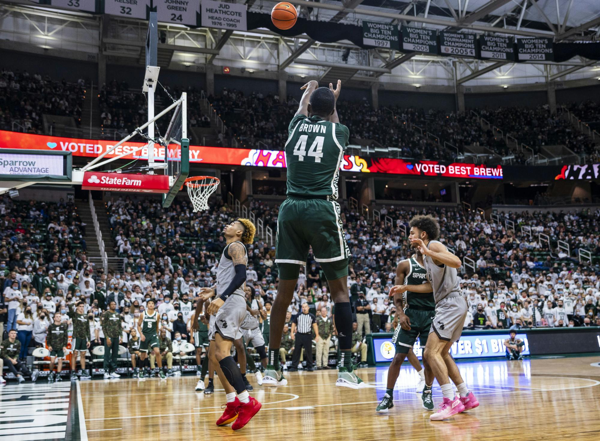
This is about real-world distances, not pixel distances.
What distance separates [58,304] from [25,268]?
2904 millimetres

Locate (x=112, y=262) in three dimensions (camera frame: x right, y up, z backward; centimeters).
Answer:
(-718, -162, -2164)

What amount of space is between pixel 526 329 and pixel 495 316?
1.52 metres

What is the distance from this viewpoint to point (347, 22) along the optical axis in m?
31.7

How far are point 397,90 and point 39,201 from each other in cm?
2438

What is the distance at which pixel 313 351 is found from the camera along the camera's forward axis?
55.7 feet

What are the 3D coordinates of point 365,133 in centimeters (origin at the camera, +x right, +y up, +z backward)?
(408, 540, -3494)

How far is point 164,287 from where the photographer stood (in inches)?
703

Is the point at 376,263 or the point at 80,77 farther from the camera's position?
the point at 80,77

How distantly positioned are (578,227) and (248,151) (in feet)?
61.5

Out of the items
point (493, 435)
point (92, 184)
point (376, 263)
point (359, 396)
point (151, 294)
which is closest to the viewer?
point (493, 435)

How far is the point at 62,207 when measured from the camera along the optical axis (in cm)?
2308

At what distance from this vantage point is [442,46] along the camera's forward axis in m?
27.4

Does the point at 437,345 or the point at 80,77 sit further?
the point at 80,77

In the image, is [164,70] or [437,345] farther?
[164,70]

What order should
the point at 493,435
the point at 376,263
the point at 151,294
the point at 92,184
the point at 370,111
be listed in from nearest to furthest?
the point at 493,435 → the point at 92,184 → the point at 151,294 → the point at 376,263 → the point at 370,111

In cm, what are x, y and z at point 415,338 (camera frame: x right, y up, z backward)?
(137, -140, -668)

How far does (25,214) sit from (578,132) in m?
33.4

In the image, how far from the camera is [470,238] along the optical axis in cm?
2873

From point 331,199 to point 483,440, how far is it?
84.2 inches

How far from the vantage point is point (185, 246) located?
22.2 metres

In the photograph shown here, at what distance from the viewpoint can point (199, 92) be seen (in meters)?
33.9

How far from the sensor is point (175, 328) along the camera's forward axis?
49.6 feet
